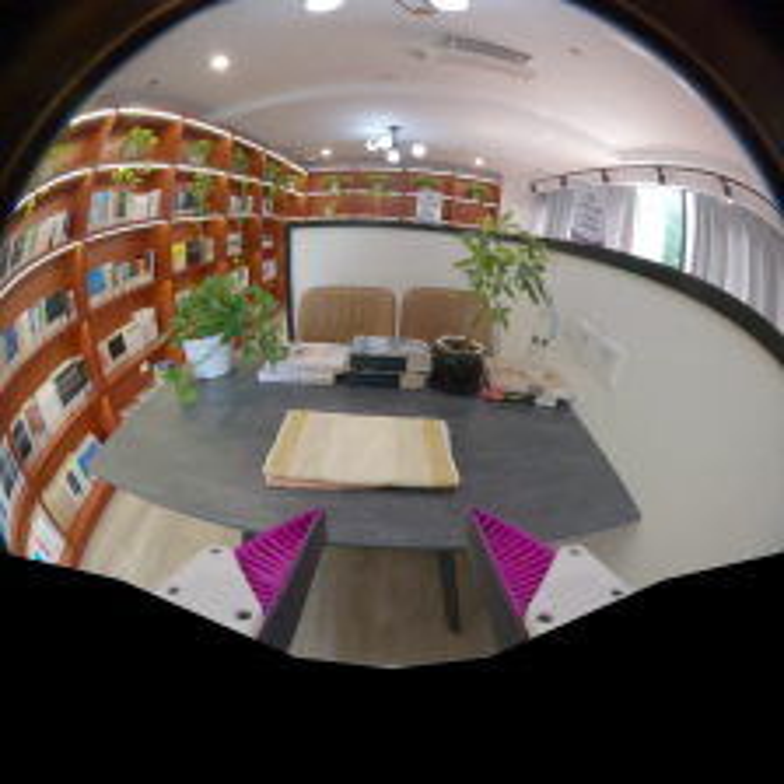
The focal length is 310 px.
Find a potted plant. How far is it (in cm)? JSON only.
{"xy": [218, 327], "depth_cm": 71.3}
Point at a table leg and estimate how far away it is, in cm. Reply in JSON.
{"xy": [449, 589], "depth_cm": 75.5}
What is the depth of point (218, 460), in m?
0.506
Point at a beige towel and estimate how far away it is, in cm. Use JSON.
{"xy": [362, 449], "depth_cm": 54.9}
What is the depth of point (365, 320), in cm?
125.0
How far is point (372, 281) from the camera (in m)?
1.710
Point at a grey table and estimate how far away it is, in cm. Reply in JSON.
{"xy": [176, 467], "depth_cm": 47.1}
